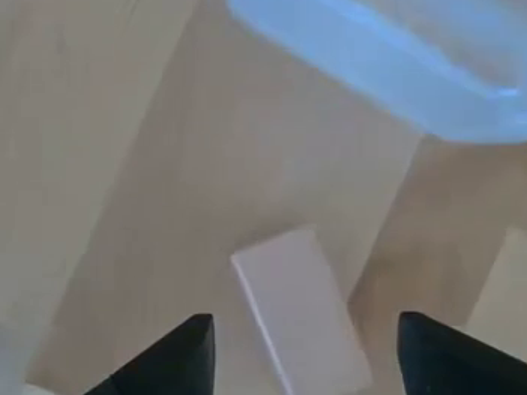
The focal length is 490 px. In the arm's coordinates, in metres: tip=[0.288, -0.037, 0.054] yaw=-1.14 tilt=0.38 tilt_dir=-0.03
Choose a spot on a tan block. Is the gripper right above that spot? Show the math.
Tan block: at (302, 338)
Going straight down, the gripper lands at: (257, 307)
Offset right in the image ≈ 0.017 m
Offset up in the image ≈ -0.012 m
Image right, in the arm's axes = (cos(yaw), sin(yaw)) = (cos(-1.14), sin(-1.14)) = (0.418, -0.909)
Image up, in the arm's axes = (-sin(yaw), cos(yaw)) = (0.909, 0.418)
Move = offset right · image right + offset up · image up = 0.017 · (0.418, -0.909) + (-0.012) · (0.909, 0.418) = (-0.004, -0.020) m
Goal = tip + move = (0.288, -0.037) + (-0.004, -0.020) = (0.284, -0.057) m
Distance to move = √((-0.004)² + (-0.020)²) = 0.02040 m
Lined up (within 0.02 m)? 0.02040 ≥ 0.02, so no
